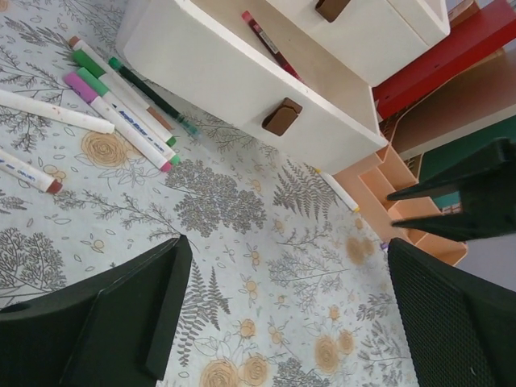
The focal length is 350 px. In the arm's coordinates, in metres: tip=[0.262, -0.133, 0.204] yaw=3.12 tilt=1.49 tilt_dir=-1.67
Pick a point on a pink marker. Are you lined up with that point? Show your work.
Pink marker: at (72, 80)
Where the gripper would land if lowered vertically: (118, 322)
Gap right in the picture ≈ -0.099 m
Gap up in the picture ≈ 0.198 m
Picture right, in the arm's axes = (cos(yaw), sin(yaw)) = (cos(3.12), sin(3.12)) = (-1.000, 0.022)
Picture up, in the arm's axes = (-sin(yaw), cos(yaw)) = (-0.022, -1.000)
Move = gap right · picture right + gap up · picture up = -0.099 · (-1.000, 0.022) + 0.198 · (-0.022, -1.000) = (0.095, -0.200) m
Target = tip + move = (0.262, -0.133) + (0.095, -0.200) = (0.357, -0.333) m
Distance to move = √(0.095² + (-0.200)²) = 0.221 m
Lined up (within 0.02 m)? 0.221 ≥ 0.02, so no
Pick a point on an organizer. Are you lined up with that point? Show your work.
Organizer: at (213, 64)
Where the gripper would land if lowered vertically: (118, 322)
Gap right in the picture ≈ -0.020 m, ignoring height (the point only appears right of the landing spot because of the viewpoint)
Gap up in the picture ≈ 0.174 m
Picture right, in the arm's axes = (cos(yaw), sin(yaw)) = (cos(3.12), sin(3.12)) = (-1.000, 0.022)
Picture up, in the arm's axes = (-sin(yaw), cos(yaw)) = (-0.022, -1.000)
Move = gap right · picture right + gap up · picture up = -0.020 · (-1.000, 0.022) + 0.174 · (-0.022, -1.000) = (0.016, -0.174) m
Target = tip + move = (0.262, -0.133) + (0.016, -0.174) = (0.278, -0.307) m
Distance to move = √(0.016² + (-0.174)²) = 0.175 m
Lined up (within 0.02 m)? 0.175 ≥ 0.02, so no
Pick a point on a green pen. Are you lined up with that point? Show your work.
Green pen: at (82, 60)
Where the gripper would land if lowered vertically: (118, 322)
Gap right in the picture ≈ -0.100 m
Gap up in the picture ≈ 0.226 m
Picture right, in the arm's axes = (cos(yaw), sin(yaw)) = (cos(3.12), sin(3.12)) = (-1.000, 0.022)
Picture up, in the arm's axes = (-sin(yaw), cos(yaw)) = (-0.022, -1.000)
Move = gap right · picture right + gap up · picture up = -0.100 · (-1.000, 0.022) + 0.226 · (-0.022, -1.000) = (0.095, -0.228) m
Target = tip + move = (0.262, -0.133) + (0.095, -0.228) = (0.357, -0.361) m
Distance to move = √(0.095² + (-0.228)²) = 0.247 m
Lined up (within 0.02 m)? 0.247 ≥ 0.02, so no
